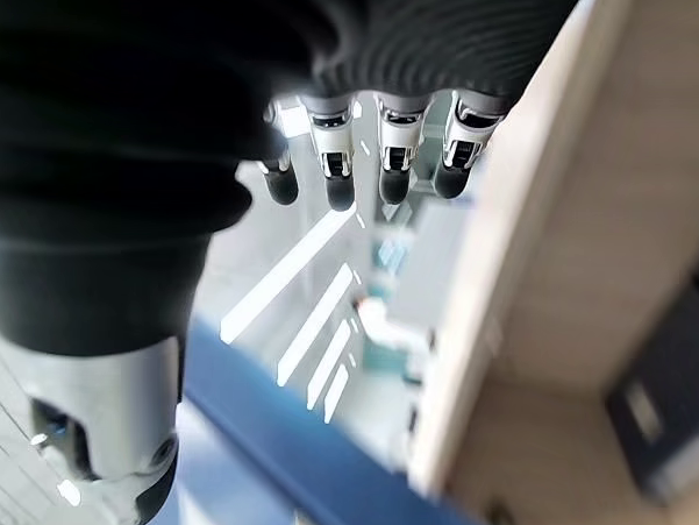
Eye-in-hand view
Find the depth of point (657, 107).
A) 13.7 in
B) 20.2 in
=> B
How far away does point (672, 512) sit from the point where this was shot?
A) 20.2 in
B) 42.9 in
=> A
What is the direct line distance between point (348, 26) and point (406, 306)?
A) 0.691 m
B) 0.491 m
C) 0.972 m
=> C
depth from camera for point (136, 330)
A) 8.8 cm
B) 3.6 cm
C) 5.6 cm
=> C
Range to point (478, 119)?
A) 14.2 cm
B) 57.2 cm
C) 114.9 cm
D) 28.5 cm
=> A
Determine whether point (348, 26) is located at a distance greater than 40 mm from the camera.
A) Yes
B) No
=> A
